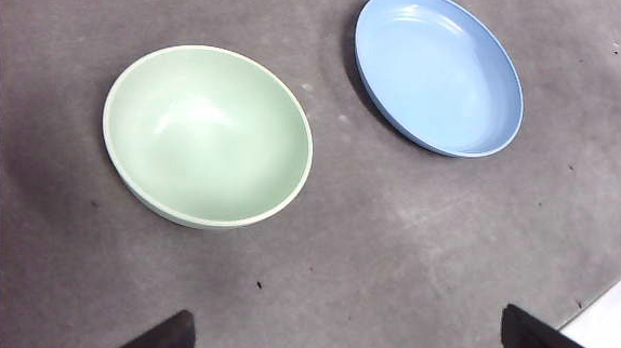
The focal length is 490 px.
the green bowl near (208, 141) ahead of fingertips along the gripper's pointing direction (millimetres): 265
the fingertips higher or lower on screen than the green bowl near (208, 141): lower
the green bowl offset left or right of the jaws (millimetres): left by 110
